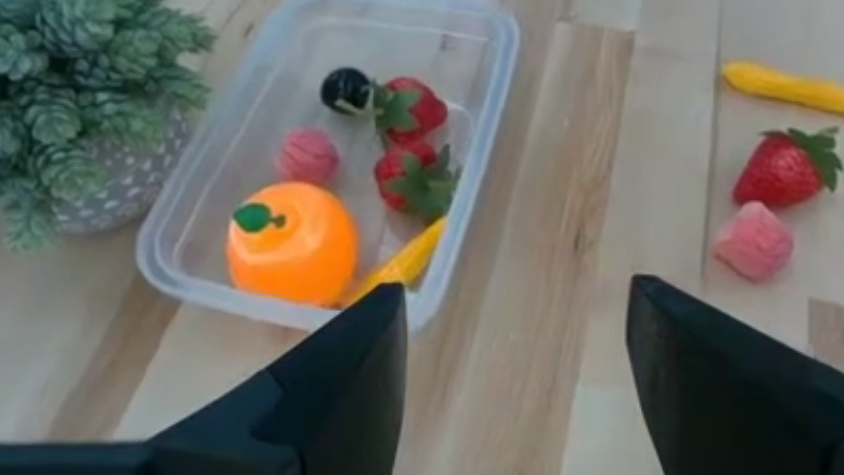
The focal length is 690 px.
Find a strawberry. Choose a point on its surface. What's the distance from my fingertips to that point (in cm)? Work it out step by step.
Where the fingertips would meet: pixel (513, 310), depth ≈ 11.0 cm
Strawberry: pixel (792, 169), depth ≈ 29.0 cm
Forward = object depth - fingertip depth = 29.0 - 11.0 = 18.0 cm
Right of the fingertips ≈ 13.6 cm
Down from the fingertips ≈ -2.8 cm
Distance = √(forward² + right² + down²) = √(18.0² + 13.6² + (-2.8)²) = 22.7 cm
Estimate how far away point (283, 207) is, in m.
0.271
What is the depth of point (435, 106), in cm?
33.2
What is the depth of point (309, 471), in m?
0.059
